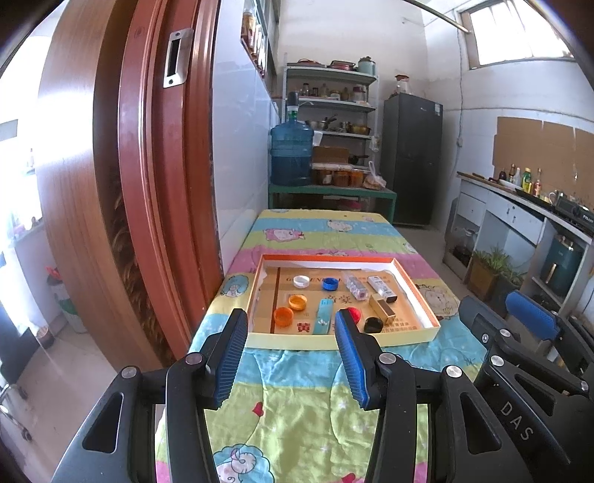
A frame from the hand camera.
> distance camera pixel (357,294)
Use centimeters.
39.4 centimeters
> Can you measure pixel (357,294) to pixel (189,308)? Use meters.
0.319 meters
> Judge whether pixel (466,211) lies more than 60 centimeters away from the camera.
Yep
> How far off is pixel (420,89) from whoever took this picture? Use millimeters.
2023 millimeters
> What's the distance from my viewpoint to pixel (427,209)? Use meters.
2.261 meters
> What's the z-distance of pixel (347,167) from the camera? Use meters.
1.350 meters
